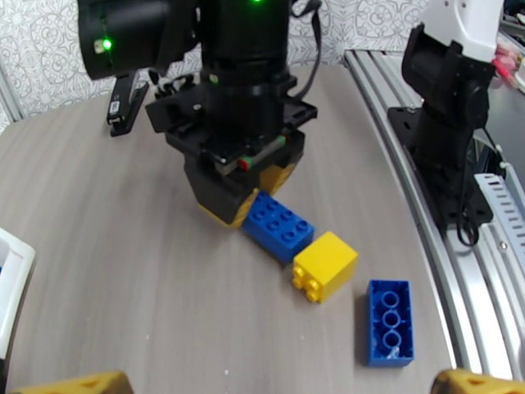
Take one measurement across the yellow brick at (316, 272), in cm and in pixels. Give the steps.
Actual size ≈ 5.1 cm
Endpoints: (298, 289), (348, 246)
Apparent size = √((348 − 298)² + (289 − 246)²) = 66 px
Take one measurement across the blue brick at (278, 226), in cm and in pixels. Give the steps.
Actual size ≈ 3.8 cm
Endpoints: (263, 248), (290, 210)
Apparent size = √((290 − 263)² + (248 − 210)²) = 47 px
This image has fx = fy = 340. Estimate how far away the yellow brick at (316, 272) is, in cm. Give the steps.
Distance = focal length × actual size / apparent size = 340 × 5.1 / 66 = 26.3 cm
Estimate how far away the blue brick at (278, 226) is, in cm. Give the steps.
Distance = focal length × actual size / apparent size = 340 × 3.8 / 47 = 27.5 cm
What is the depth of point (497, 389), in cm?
6.8
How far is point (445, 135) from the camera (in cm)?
30.3
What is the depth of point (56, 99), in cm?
57.3
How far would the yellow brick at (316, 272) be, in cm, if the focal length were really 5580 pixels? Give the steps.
Distance = focal length × actual size / apparent size = 5580 × 5.1 / 66 = 431.2 cm
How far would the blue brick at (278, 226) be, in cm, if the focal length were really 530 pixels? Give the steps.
Distance = focal length × actual size / apparent size = 530 × 3.8 / 47 = 42.9 cm
